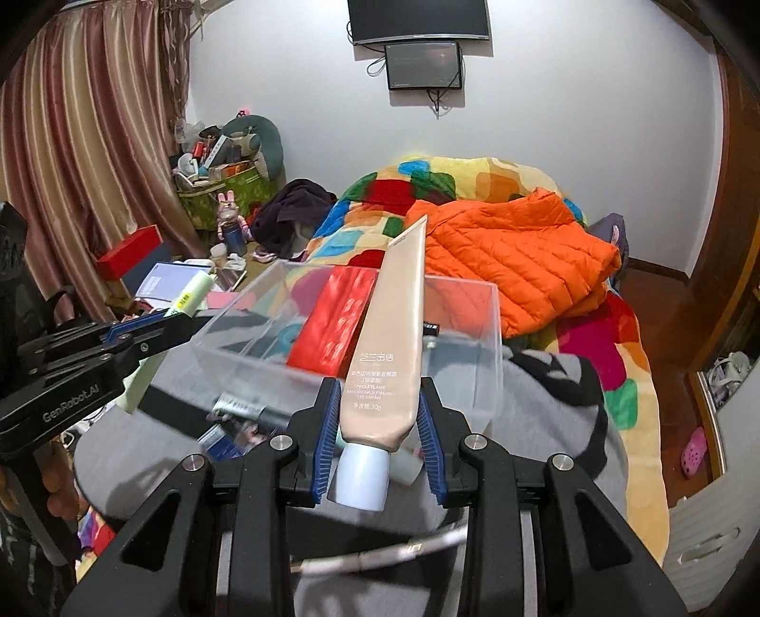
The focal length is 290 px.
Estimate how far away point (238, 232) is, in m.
1.100
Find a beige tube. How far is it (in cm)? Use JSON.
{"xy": [381, 393], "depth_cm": 11.3}
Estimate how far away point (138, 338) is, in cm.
11.8
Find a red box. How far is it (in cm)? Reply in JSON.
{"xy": [133, 249], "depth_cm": 82.4}
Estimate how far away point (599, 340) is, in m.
0.439
